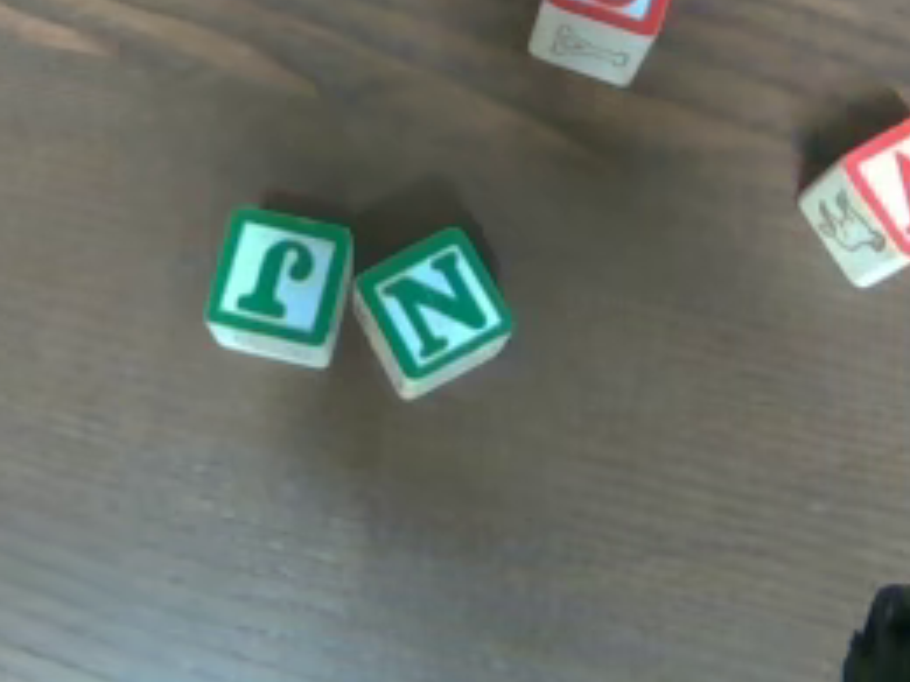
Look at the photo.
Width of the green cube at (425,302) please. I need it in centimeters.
Around 3 cm across.
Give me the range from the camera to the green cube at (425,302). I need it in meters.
I'd estimate 0.27 m.
